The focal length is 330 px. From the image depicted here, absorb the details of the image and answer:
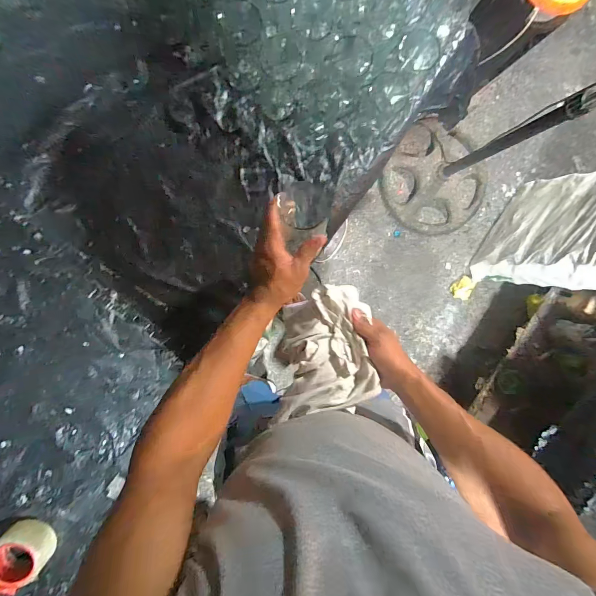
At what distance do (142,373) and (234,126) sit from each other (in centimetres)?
53.5

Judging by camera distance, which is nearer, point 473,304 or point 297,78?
point 297,78

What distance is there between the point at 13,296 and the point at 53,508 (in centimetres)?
44.4

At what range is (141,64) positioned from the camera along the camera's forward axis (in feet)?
2.053

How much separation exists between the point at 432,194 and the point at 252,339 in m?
1.279

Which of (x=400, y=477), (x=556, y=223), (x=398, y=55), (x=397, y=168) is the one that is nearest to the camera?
(x=400, y=477)

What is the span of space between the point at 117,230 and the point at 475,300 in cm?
151.5

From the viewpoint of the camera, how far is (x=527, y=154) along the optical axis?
1.551 m

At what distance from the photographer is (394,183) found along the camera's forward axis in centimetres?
142.6

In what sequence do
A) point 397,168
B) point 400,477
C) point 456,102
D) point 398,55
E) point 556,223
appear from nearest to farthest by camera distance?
point 400,477 → point 398,55 → point 456,102 → point 556,223 → point 397,168

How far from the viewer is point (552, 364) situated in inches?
46.47

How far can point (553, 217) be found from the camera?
1231 millimetres

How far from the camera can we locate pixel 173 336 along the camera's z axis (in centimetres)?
67.0

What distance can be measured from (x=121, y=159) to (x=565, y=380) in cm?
156.8

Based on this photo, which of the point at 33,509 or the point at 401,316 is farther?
the point at 401,316

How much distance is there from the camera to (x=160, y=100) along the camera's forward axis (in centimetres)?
63.1

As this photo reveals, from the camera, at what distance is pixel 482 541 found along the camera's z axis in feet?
0.817

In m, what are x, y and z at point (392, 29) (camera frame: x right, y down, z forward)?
(0.177, -0.502, 0.610)

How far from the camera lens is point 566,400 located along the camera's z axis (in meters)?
1.171

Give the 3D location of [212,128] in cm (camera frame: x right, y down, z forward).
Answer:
(-17.0, -33.7, 64.6)

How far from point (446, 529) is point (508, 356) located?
3.808ft

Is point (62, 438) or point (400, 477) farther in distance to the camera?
point (62, 438)

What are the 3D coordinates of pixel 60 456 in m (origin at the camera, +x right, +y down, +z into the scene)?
(-0.488, 0.326, 0.670)
